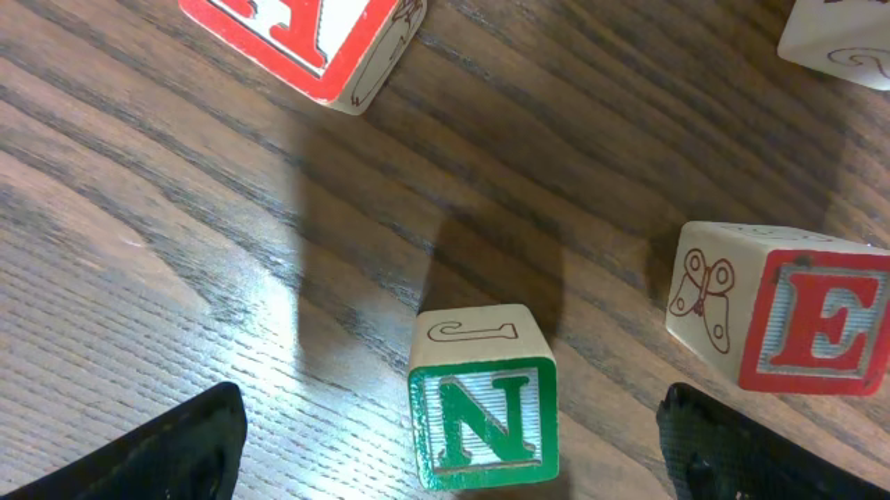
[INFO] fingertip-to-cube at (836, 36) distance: 0.111 meters
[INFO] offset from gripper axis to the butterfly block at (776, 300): right 0.064 meters; up 0.026 meters
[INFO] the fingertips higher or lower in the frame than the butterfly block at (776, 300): lower
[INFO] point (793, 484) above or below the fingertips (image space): below
